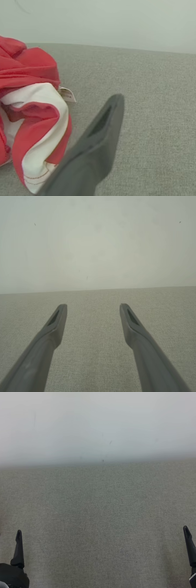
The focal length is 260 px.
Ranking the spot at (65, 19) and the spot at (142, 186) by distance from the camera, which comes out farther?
spot at (65, 19)
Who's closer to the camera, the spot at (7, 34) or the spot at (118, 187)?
spot at (118, 187)
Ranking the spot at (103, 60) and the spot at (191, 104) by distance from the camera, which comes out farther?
spot at (103, 60)
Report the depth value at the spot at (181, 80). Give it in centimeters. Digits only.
33.7
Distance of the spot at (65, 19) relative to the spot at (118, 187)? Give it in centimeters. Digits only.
43.6
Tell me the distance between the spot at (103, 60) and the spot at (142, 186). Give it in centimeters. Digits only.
23.1
